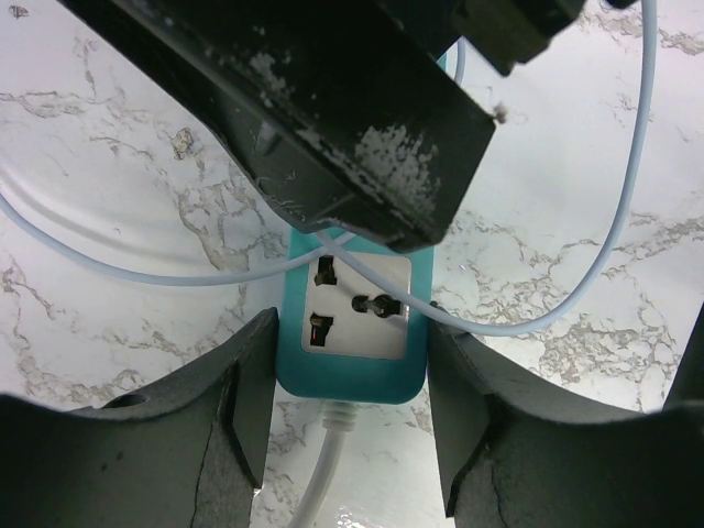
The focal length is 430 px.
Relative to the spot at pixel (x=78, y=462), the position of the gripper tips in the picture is higher.
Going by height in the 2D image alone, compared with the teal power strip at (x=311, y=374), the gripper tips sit higher.
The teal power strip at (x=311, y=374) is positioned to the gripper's left.
